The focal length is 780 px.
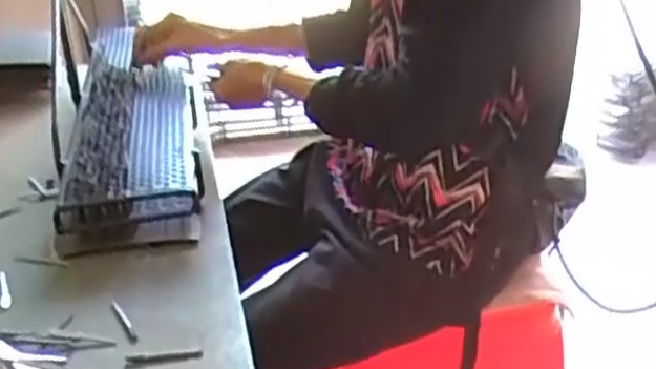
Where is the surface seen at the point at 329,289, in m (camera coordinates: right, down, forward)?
(0.001, 0.123, 0.910)

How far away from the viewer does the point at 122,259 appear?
2.818 ft

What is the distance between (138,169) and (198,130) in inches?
11.21

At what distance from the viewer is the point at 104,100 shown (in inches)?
42.30

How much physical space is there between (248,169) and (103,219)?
6.303 feet

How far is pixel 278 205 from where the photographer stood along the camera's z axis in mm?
1115

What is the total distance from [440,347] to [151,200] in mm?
394

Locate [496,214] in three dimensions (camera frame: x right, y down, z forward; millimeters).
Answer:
(200, 36, 920)

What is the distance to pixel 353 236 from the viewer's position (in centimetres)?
93.9

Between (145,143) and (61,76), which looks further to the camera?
(61,76)

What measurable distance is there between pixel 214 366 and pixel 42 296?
8.47 inches

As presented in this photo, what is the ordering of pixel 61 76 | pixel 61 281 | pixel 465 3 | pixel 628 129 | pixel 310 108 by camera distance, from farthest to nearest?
pixel 628 129
pixel 61 76
pixel 310 108
pixel 61 281
pixel 465 3

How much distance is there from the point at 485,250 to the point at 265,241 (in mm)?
340

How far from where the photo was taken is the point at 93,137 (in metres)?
0.954

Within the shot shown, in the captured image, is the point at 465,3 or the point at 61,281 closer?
the point at 465,3

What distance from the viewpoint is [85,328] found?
74.2cm

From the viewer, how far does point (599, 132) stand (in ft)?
8.699

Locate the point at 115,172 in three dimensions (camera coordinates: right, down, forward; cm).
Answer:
(-23.6, -1.2, 88.0)

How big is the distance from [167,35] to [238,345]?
23.26 inches

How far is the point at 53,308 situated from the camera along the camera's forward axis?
2.518 feet

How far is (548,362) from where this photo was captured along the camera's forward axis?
1088 millimetres

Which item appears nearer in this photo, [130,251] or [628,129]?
[130,251]

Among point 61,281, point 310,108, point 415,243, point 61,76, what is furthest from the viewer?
point 61,76
